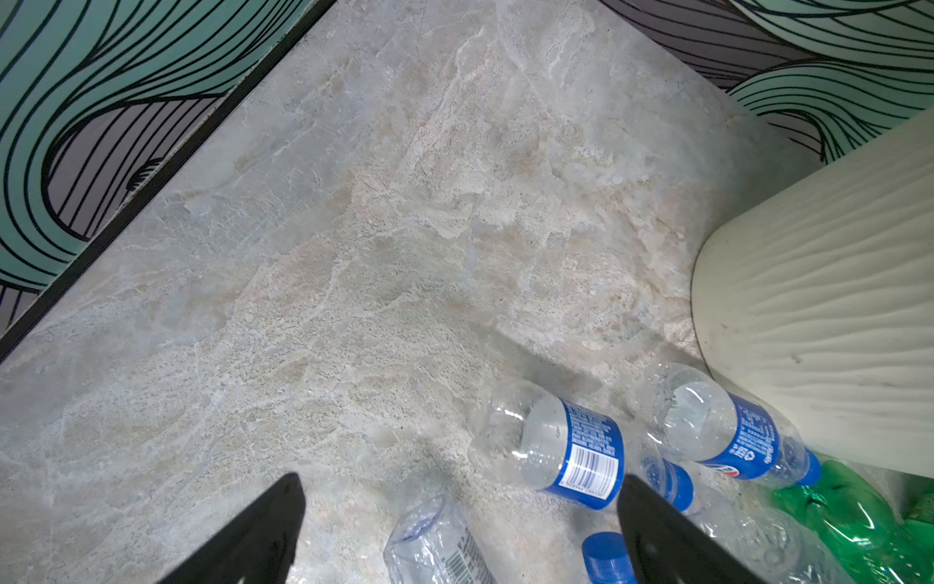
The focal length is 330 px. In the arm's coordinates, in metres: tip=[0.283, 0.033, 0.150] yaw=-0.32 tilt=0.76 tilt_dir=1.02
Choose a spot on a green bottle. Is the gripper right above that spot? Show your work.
Green bottle: at (841, 507)
Going straight down, the gripper lands at: (413, 436)
Gap right in the picture: about 0.315 m
Gap up in the picture: about -0.051 m
Picture right, in the arm's axes = (cos(yaw), sin(yaw)) = (cos(-0.32), sin(-0.32)) = (0.949, -0.315)
Picture up, in the arm's axes = (-sin(yaw), cos(yaw)) = (0.315, 0.949)
Move = gap right * picture right + gap up * picture up = 0.315 * (0.949, -0.315) + (-0.051) * (0.315, 0.949) = (0.283, -0.148) m
New position = tip + move = (0.283, 0.033) + (0.283, -0.148) = (0.566, -0.115) m
Distance to move = sqrt(0.283^2 + (-0.148)^2) = 0.319 m
Lined up (within 0.02 m)? 0.319 >= 0.02, so no
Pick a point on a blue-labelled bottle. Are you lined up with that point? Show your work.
Blue-labelled bottle: at (546, 445)
Going straight down, the gripper lands at: (413, 436)
Gap right in the picture: about 0.074 m
Gap up in the picture: about -0.002 m
Picture right, in the arm's axes = (cos(yaw), sin(yaw)) = (cos(-0.32), sin(-0.32)) = (0.949, -0.315)
Picture up, in the arm's axes = (-sin(yaw), cos(yaw)) = (0.315, 0.949)
Move = gap right * picture right + gap up * picture up = 0.074 * (0.949, -0.315) + (-0.002) * (0.315, 0.949) = (0.070, -0.025) m
New position = tip + move = (0.283, 0.033) + (0.070, -0.025) = (0.353, 0.008) m
Distance to move = sqrt(0.070^2 + (-0.025)^2) = 0.074 m
Lined up (within 0.02 m)? 0.074 >= 0.02, so no
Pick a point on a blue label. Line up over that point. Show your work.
Blue label: at (747, 459)
Going straight down, the gripper lands at: (413, 436)
Gap right in the picture: about 0.229 m
Gap up in the picture: about -0.016 m
Picture right, in the arm's axes = (cos(yaw), sin(yaw)) = (cos(-0.32), sin(-0.32)) = (0.949, -0.315)
Picture up, in the arm's axes = (-sin(yaw), cos(yaw)) = (0.315, 0.949)
Move = gap right * picture right + gap up * picture up = 0.229 * (0.949, -0.315) + (-0.016) * (0.315, 0.949) = (0.212, -0.087) m
New position = tip + move = (0.283, 0.033) + (0.212, -0.087) = (0.495, -0.054) m
Distance to move = sqrt(0.212^2 + (-0.087)^2) = 0.229 m
Lined up before moving (within 0.02 m)? 0.229 >= 0.02, so no
